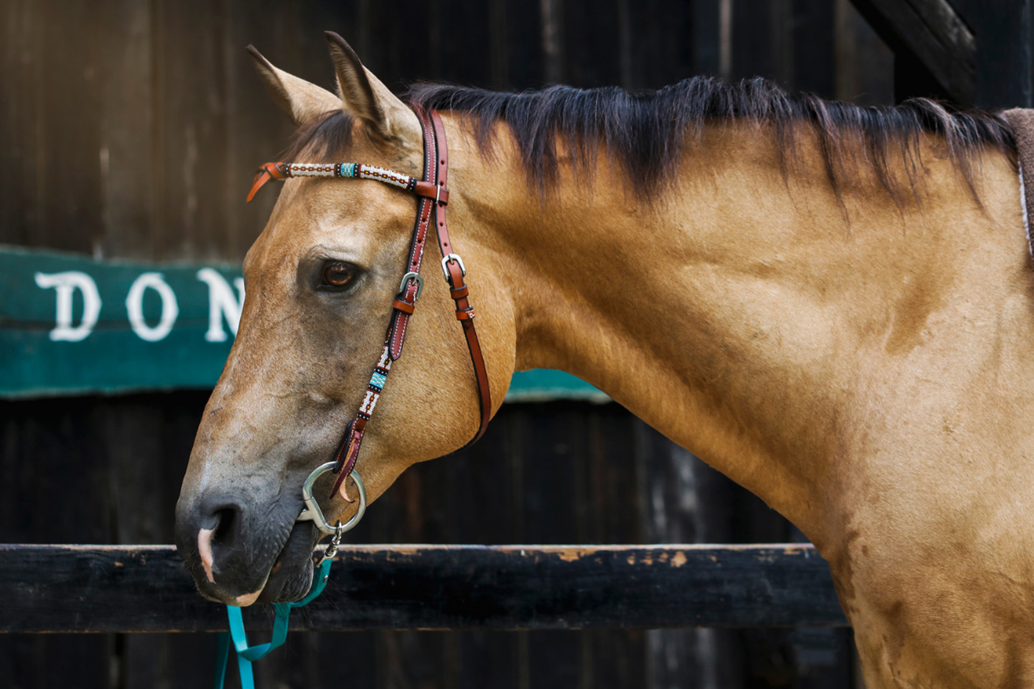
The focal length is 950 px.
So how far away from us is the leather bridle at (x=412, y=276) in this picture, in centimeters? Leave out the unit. 108.6
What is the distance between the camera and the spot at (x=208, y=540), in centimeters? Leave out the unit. 102.2
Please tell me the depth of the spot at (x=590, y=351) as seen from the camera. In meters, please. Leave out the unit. 1.173
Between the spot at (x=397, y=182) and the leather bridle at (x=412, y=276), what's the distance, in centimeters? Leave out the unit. 11.1
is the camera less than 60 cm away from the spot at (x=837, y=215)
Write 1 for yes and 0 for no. 0
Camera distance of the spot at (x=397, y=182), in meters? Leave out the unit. 1.094
